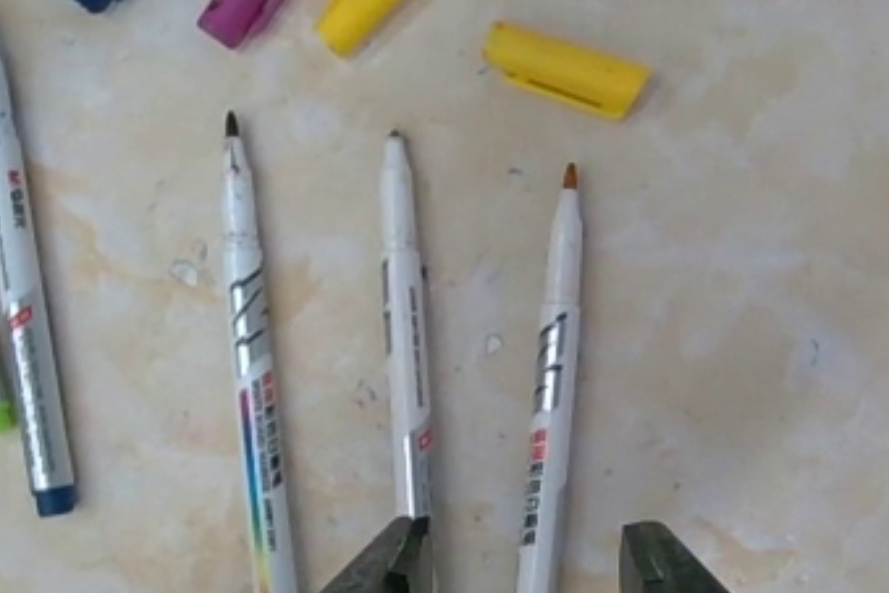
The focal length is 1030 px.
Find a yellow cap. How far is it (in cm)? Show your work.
Position in the image: (599, 85)
Opposite edges: (483, 47), (638, 95)
Size in pixels = √((638 − 483)² + (95 − 47)²) = 162 px
Physical size ≈ 4.1 cm
Distance from the camera = focal length × physical size / size in pixels = 1030 × 4.1 / 162 = 26.1 cm
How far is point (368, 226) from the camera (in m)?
0.270
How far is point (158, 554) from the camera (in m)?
0.276
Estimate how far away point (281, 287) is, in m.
0.271
